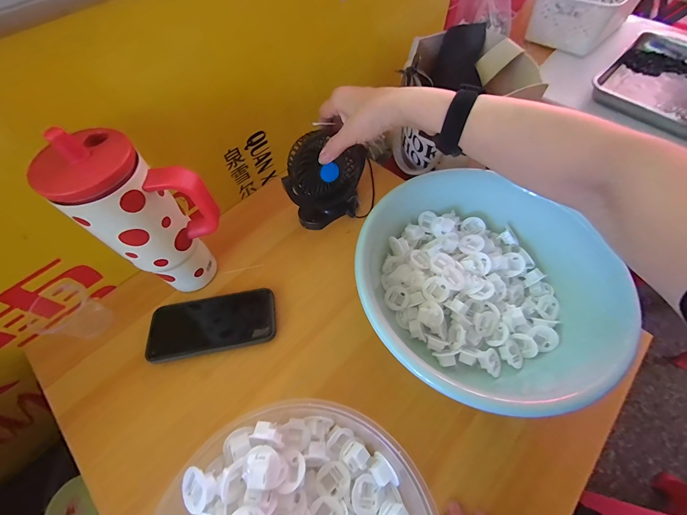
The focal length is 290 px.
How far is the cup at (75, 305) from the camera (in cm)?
39.7
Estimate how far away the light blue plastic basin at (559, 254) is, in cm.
38.1
